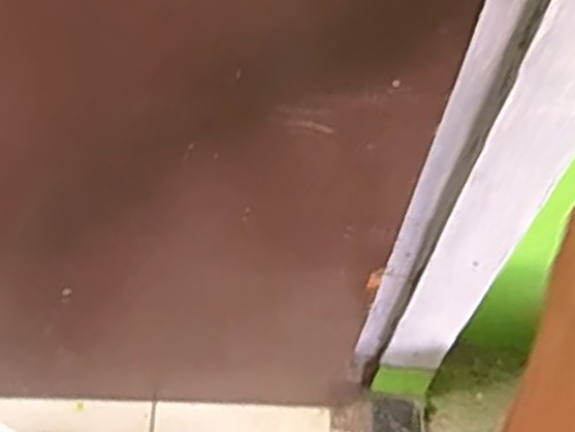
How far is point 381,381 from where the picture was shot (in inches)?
37.67

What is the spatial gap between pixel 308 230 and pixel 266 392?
0.383 meters

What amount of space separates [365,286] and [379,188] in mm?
143

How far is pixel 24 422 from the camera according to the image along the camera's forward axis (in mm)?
906

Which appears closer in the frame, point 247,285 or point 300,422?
point 247,285

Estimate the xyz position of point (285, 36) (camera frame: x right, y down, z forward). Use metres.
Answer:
(-0.002, -0.097, 0.437)

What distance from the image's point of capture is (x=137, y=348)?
0.834m

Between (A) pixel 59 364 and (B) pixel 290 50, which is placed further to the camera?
(A) pixel 59 364

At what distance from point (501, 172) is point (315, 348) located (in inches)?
12.48

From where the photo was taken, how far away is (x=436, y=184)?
60.5 cm

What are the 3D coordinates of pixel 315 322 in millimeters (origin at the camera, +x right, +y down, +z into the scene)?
(26, 105, 762)

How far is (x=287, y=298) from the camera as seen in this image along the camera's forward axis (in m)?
0.723

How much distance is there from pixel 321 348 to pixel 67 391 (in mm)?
326

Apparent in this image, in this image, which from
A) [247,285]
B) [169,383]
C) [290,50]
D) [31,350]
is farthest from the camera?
[169,383]

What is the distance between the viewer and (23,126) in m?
0.659

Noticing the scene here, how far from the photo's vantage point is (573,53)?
0.479 m

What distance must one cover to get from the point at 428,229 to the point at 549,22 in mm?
230

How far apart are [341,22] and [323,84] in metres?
0.044

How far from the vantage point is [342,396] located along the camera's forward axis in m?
0.949

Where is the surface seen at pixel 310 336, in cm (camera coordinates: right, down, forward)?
(2.2, 12.2, 78.8)

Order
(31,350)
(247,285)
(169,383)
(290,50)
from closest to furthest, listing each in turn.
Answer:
1. (290,50)
2. (247,285)
3. (31,350)
4. (169,383)

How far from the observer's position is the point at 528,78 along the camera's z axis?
0.498 metres
